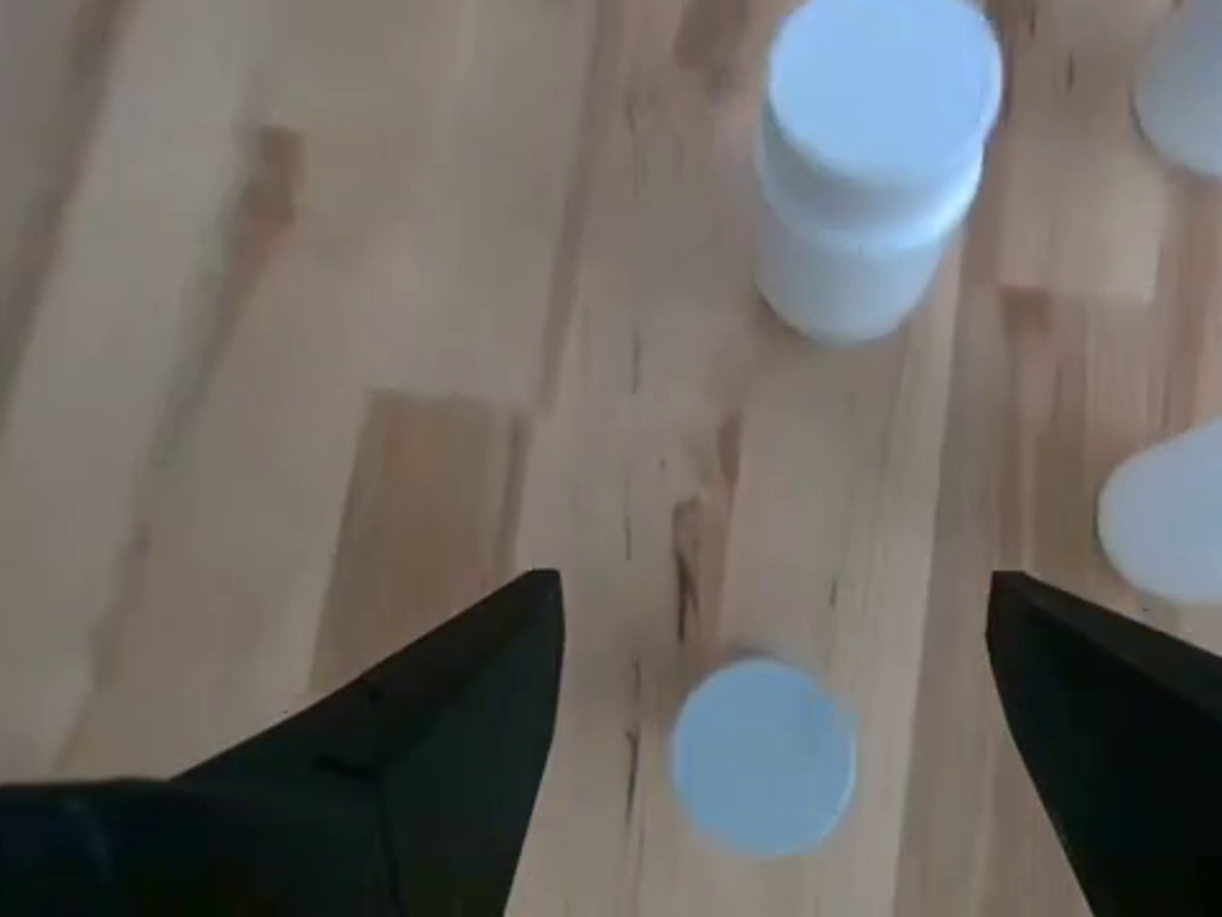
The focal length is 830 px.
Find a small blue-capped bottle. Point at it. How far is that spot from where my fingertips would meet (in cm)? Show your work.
Where the fingertips would meet: at (785, 603), depth ≈ 10.9 cm
Small blue-capped bottle: at (762, 755), depth ≈ 11.4 cm
Forward = object depth - fingertip depth = 11.4 - 10.9 = 0.5 cm
Right of the fingertips ≈ -0.3 cm
Down from the fingertips ≈ 2.2 cm
Distance = sqrt(forward^2 + right^2 + down^2) = sqrt(0.5^2 + (-0.3)^2 + 2.2^2) = 2.3 cm
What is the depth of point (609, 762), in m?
0.170
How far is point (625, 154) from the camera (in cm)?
19.7
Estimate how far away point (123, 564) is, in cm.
18.5
